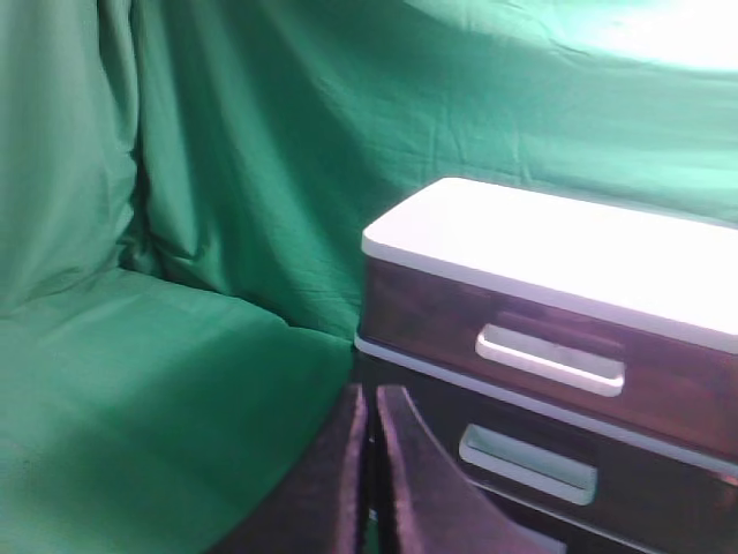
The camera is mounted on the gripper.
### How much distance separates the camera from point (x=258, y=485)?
approximately 57.4 centimetres

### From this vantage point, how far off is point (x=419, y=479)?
approximately 8.0 centimetres

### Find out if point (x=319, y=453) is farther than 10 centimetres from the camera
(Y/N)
N

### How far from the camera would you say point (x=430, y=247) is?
approximately 47.6 centimetres

